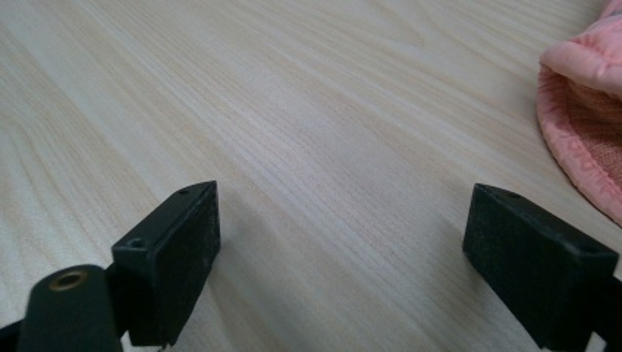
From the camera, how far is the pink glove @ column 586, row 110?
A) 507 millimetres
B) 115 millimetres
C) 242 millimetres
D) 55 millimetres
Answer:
B
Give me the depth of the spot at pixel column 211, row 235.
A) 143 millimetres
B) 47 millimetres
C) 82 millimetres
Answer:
C
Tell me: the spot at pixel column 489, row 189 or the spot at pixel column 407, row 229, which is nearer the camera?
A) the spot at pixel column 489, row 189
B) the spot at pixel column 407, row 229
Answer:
A
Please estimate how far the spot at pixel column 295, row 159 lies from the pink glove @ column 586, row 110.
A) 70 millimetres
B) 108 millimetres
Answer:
B
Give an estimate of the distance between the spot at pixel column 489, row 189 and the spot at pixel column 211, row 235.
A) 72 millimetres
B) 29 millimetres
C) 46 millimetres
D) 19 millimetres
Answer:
A
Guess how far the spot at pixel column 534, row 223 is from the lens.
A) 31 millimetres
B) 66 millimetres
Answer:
B
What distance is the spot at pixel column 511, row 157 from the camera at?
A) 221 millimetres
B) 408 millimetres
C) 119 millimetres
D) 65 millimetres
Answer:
C
